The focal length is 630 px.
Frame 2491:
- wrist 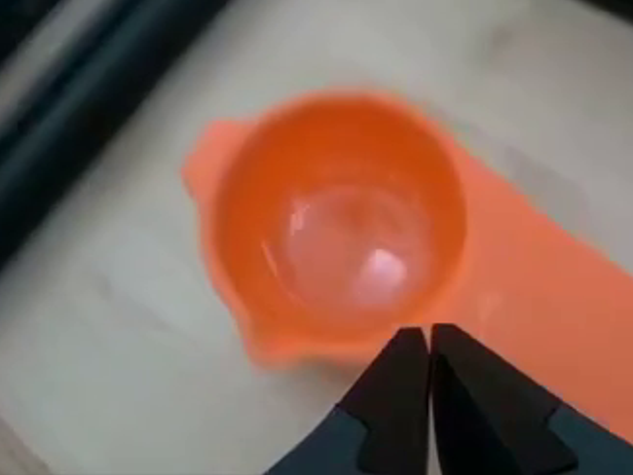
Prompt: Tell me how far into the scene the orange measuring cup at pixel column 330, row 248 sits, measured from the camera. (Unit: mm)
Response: 155 mm

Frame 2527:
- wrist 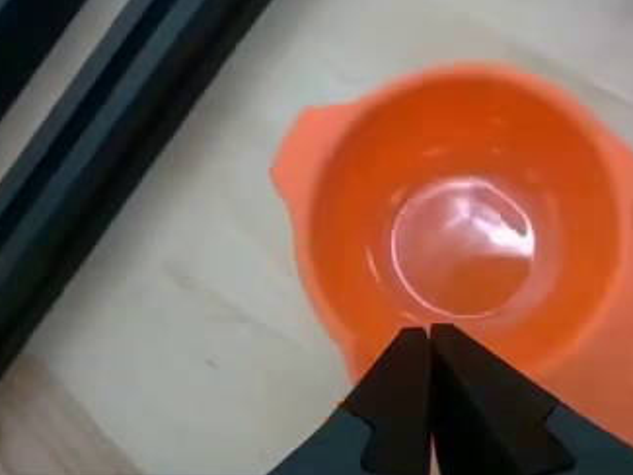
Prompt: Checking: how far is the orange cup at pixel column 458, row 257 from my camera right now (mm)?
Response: 135 mm

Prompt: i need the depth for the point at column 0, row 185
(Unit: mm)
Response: 172 mm

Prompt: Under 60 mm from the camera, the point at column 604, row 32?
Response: no

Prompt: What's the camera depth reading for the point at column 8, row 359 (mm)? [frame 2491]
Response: 183 mm

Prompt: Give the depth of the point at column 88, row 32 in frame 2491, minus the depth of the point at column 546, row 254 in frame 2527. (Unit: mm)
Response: 64 mm

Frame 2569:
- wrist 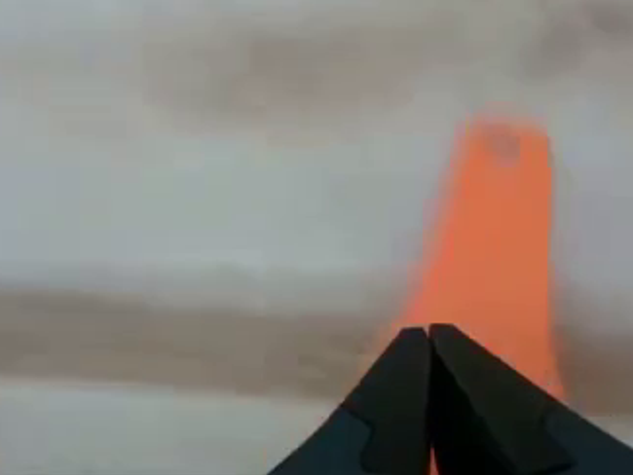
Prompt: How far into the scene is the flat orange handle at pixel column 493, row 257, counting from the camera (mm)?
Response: 192 mm

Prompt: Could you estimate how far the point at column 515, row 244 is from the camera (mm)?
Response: 192 mm

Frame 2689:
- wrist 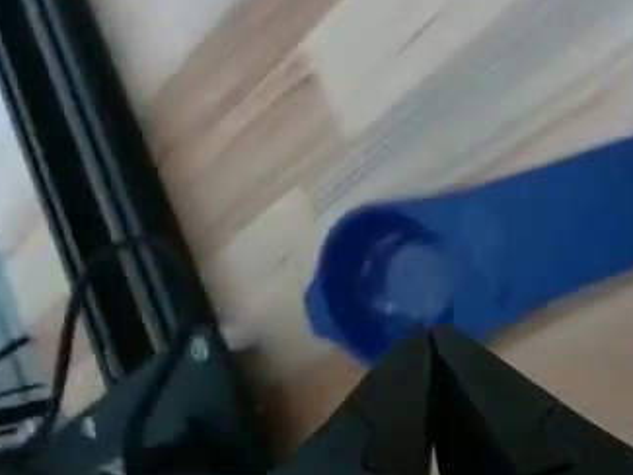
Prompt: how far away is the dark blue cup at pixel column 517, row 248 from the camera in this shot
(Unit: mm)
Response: 168 mm

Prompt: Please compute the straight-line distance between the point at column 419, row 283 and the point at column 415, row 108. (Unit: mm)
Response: 58 mm

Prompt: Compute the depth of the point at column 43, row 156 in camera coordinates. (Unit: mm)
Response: 344 mm

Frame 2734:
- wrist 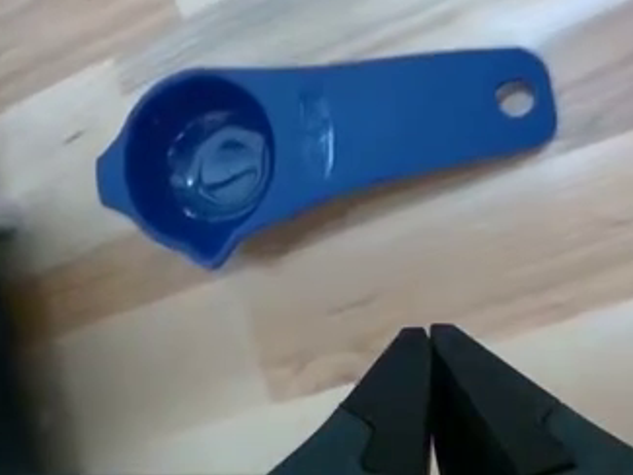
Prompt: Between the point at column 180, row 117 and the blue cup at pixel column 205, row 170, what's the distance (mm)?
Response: 18 mm

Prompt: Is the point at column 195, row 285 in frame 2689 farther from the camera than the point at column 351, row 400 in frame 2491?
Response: yes

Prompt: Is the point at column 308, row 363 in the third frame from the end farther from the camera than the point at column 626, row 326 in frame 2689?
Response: yes

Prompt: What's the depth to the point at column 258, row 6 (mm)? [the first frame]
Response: 202 mm

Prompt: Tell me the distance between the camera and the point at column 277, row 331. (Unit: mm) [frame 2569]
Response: 211 mm

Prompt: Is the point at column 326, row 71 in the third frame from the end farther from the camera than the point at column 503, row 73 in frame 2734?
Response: yes

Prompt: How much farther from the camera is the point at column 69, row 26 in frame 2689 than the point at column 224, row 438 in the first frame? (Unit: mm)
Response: 159 mm

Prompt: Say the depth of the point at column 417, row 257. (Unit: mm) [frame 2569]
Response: 200 mm

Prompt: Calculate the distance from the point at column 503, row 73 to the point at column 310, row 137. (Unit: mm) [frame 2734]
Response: 57 mm

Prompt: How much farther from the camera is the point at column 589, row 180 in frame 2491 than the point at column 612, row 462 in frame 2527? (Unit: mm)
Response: 100 mm

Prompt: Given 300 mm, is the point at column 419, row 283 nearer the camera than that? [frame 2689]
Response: yes

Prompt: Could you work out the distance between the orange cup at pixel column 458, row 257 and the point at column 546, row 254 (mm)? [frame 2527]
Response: 18 mm

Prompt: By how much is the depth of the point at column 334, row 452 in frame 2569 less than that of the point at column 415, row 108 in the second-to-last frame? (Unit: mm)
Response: 146 mm

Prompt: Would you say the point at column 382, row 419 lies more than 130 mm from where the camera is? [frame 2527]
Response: no

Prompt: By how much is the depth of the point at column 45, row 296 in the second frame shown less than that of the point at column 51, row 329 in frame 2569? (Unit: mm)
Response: 57 mm

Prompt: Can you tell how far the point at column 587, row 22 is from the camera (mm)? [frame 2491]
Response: 173 mm

